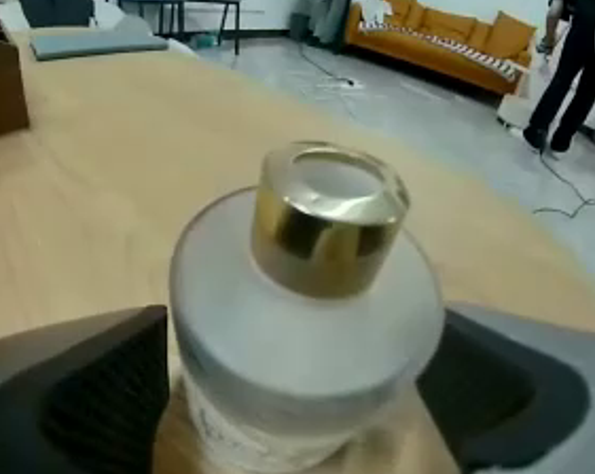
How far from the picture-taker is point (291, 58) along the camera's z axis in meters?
2.253

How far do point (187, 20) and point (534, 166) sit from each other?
2610 mm

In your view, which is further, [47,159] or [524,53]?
[524,53]

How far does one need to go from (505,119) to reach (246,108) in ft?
7.485

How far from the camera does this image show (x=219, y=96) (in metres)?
0.318

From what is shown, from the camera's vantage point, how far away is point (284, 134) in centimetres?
27.8

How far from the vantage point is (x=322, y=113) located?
0.336 meters

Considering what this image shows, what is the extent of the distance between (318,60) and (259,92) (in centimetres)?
235.0

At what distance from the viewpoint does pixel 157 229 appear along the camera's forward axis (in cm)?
16.8

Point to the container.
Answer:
[303,316]

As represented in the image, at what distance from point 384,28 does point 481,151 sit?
164.3 cm

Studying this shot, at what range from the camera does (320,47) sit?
8.984ft

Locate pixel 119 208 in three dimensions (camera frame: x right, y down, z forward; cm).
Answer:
(-10.3, -1.2, 17.2)

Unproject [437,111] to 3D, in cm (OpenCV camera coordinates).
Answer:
(92.3, -77.6, 186.8)

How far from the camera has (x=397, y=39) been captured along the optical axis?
231.8 centimetres

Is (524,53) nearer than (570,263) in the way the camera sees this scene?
No

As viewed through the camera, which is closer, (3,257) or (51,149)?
(3,257)

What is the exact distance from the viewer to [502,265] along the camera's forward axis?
199mm
